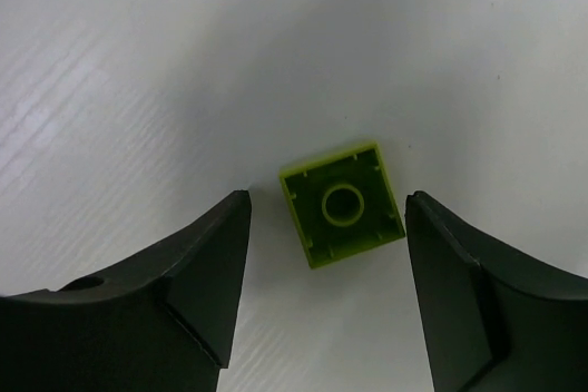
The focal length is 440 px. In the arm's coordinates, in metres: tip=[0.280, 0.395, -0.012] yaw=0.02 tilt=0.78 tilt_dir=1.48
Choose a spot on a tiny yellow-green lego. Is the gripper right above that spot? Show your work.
Tiny yellow-green lego: at (340, 195)
Where the gripper would land: (326, 206)
Error right in the image ≈ 0.004 m
Error up in the image ≈ 0.005 m
Image right, in the arm's axes = (cos(yaw), sin(yaw)) = (cos(0.02), sin(0.02)) = (1.000, 0.020)
Image up, in the arm's axes = (-sin(yaw), cos(yaw)) = (-0.020, 1.000)
Move = error right · image right + error up · image up = 0.004 · (1.000, 0.020) + 0.005 · (-0.020, 1.000) = (0.004, 0.005) m
New position = tip + move = (0.280, 0.395) + (0.004, 0.005) = (0.284, 0.400) m
Length of the move = √(0.004² + 0.005²) = 0.006 m
Lined up (within 0.02 m)? 0.006 < 0.02, so yes
